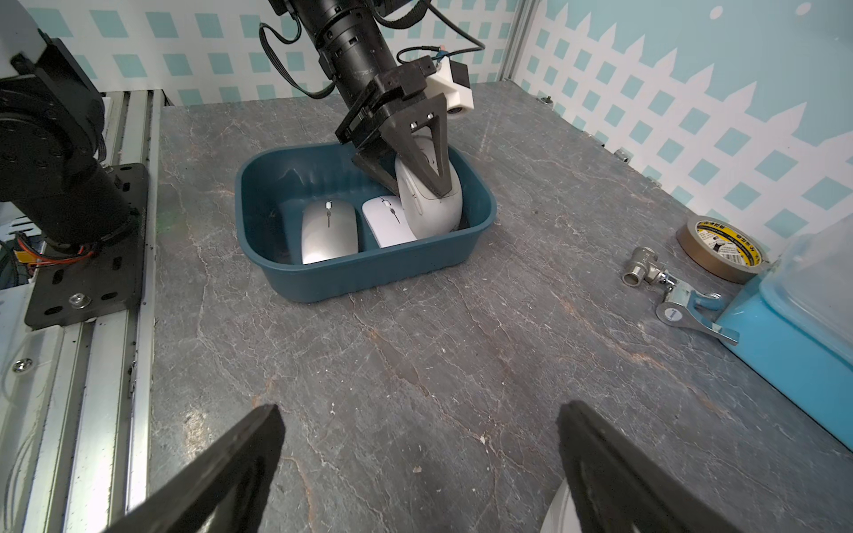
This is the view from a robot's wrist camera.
(1) To center the gripper on the box at pixel <369, 272>, go left or right?
Solution: Left.
(2) Are you pointing at the mouse at pixel <431, 214> closely enough that the miss is under 3 cm? Reply YES or NO.
Solution: YES.
(3) What forward distance along the tool axis separates the fingertips from the mouse at pixel <431, 214>?
Solution: 23 cm.
(4) The box at pixel <369, 272>: how far in front of the fingers, along the direction the hand points?
Solution: 18 cm.
